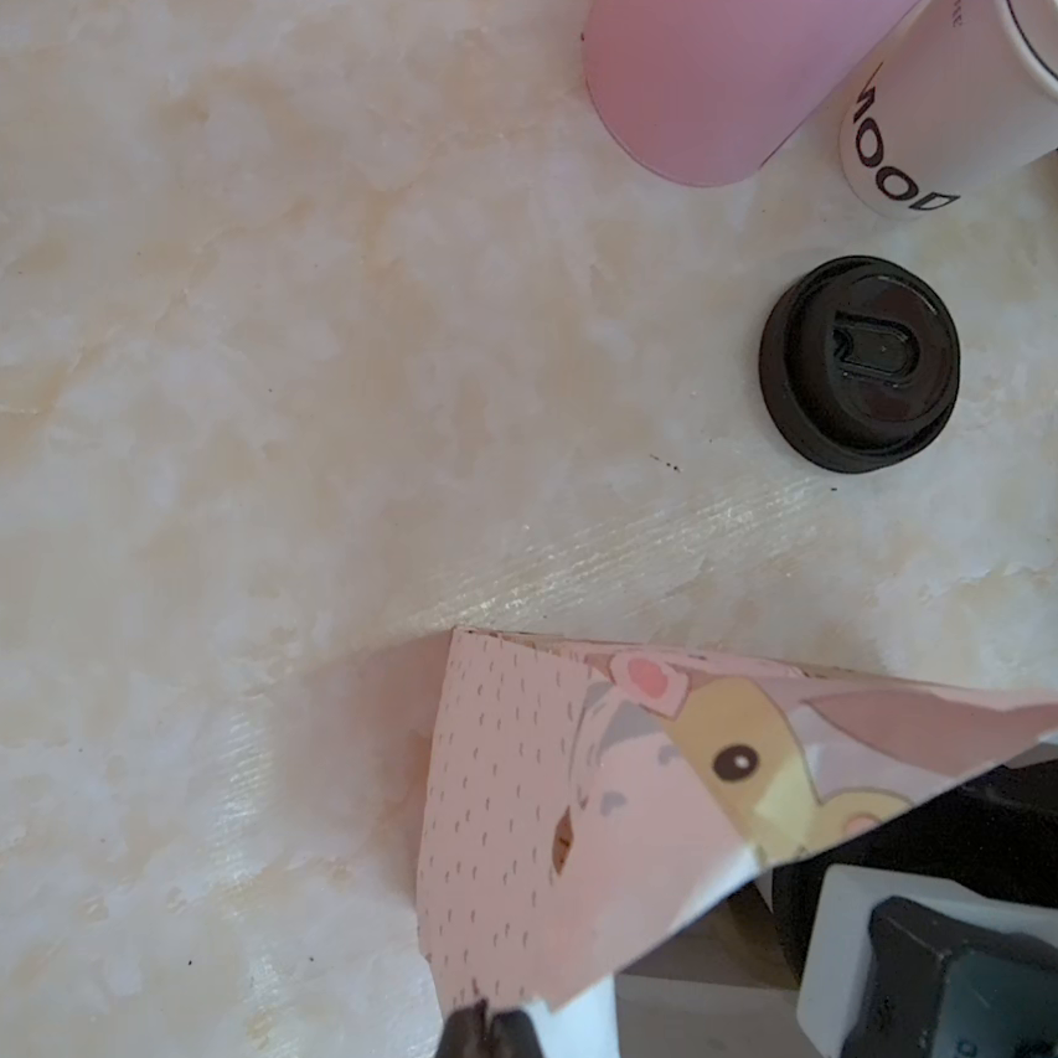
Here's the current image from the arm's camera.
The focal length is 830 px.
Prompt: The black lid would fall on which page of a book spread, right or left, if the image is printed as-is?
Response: right

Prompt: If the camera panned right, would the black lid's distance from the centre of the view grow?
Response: no

